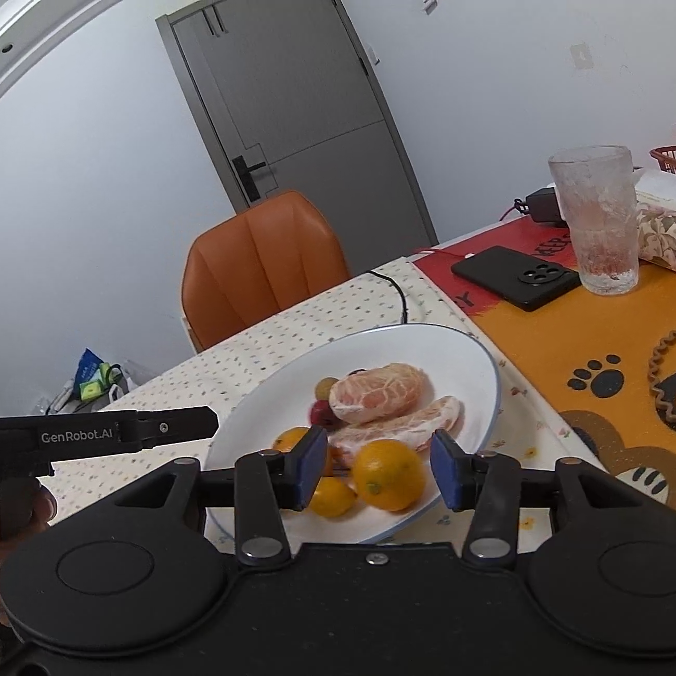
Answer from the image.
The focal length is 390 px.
From the viewpoint of this photo, the orange cat mat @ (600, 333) is 274mm away.
The distance from the big orange @ (388, 475) to the orange cat mat is 207mm.
To fit around the big orange, the fingers should spread 40mm.
